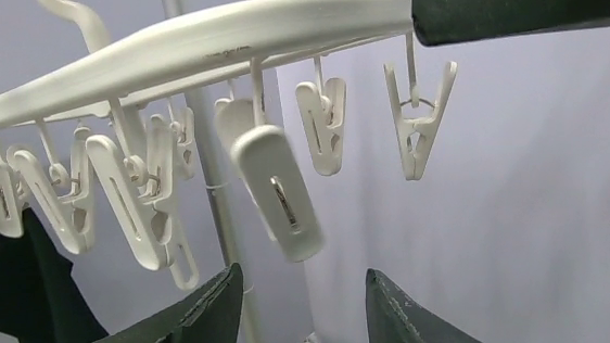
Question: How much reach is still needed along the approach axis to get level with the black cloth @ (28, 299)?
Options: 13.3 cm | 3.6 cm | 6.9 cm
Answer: 6.9 cm

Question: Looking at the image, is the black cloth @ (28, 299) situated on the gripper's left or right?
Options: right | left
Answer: left

